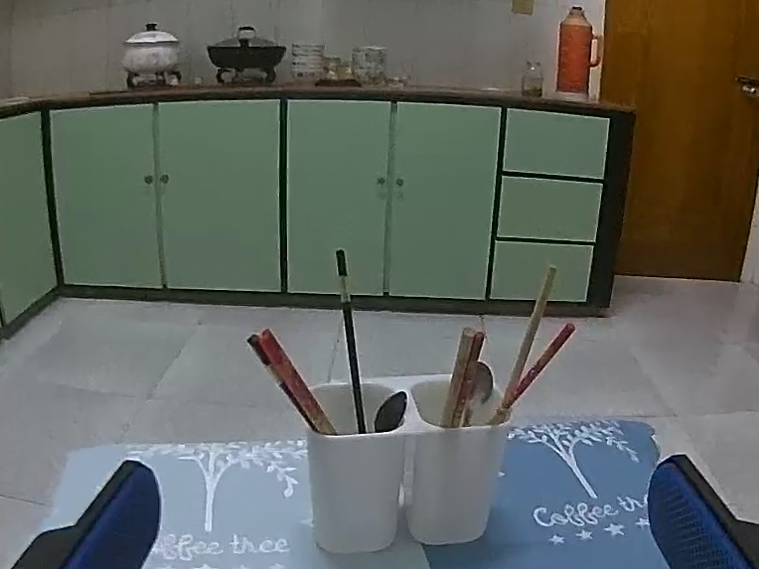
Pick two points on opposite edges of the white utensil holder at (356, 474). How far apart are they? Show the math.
True size ≈ 6.8 cm
Edge pixels: (308, 465), (403, 473)
Size in the image = sqrt((403 - 308)^2 + (473 - 465)^2) = 95 px
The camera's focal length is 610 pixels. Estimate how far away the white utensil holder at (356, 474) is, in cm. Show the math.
Distance = focal length * true size / size in the image = 610 * 6.8 / 95 = 43.7 cm
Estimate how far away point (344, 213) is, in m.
2.077
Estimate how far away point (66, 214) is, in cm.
206.4
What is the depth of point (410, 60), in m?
2.387
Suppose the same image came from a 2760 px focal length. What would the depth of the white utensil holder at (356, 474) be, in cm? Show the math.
Distance = focal length * true size / size in the image = 2760 * 6.8 / 95 = 197.6 cm
